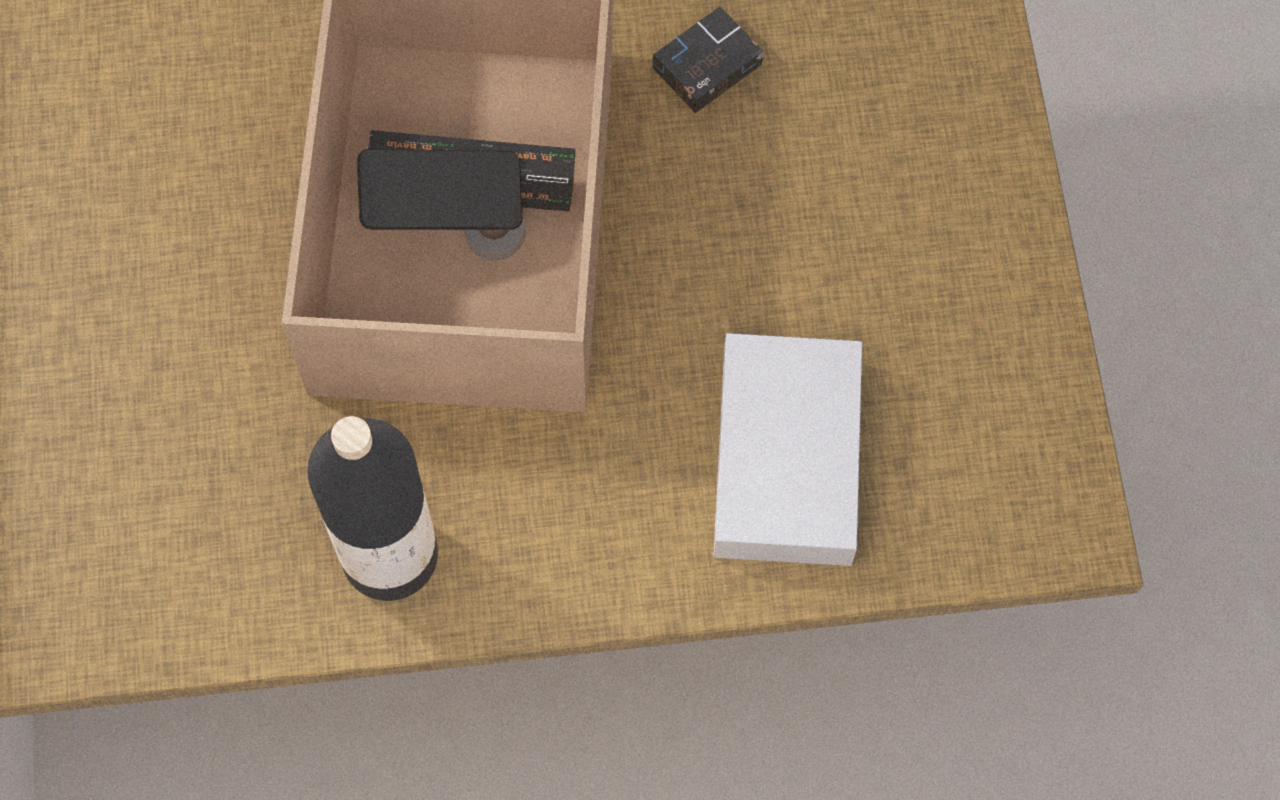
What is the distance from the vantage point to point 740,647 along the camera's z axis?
8.609 ft

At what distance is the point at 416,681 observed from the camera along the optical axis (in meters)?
2.606

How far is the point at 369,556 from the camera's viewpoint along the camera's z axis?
73.18 inches

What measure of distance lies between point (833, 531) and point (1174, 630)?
839mm

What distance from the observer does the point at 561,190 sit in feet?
6.826

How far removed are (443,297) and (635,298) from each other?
0.597 ft

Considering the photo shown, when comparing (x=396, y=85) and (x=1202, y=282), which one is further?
(x=1202, y=282)

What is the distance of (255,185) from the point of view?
2134mm

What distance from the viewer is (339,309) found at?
2084 mm

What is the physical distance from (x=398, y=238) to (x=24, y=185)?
1.208 ft

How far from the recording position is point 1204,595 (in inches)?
104.42

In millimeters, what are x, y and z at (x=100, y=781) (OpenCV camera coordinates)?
(-626, 443, 2559)

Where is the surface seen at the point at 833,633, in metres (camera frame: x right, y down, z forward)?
(0.231, 0.279, 2.631)

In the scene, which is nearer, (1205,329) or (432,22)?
(432,22)

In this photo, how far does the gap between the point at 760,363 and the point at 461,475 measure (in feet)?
0.962

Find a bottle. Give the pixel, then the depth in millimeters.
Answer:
(374, 507), 1761 millimeters

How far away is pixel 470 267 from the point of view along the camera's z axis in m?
2.101
